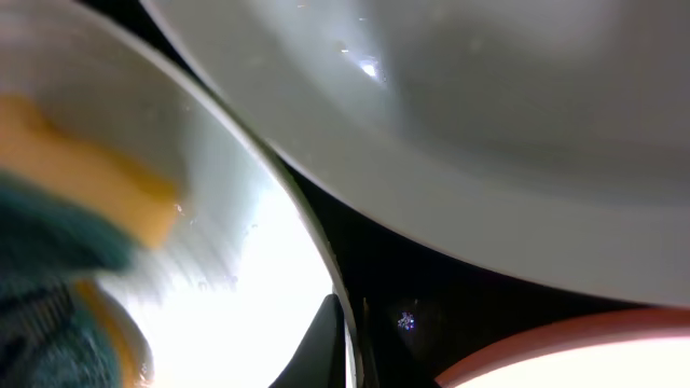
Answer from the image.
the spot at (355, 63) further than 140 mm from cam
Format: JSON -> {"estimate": false}
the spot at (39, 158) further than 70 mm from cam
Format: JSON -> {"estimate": true}
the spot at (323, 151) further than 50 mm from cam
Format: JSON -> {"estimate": true}
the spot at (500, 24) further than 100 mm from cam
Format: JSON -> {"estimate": false}
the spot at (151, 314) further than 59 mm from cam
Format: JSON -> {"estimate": true}
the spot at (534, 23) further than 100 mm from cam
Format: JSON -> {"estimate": false}
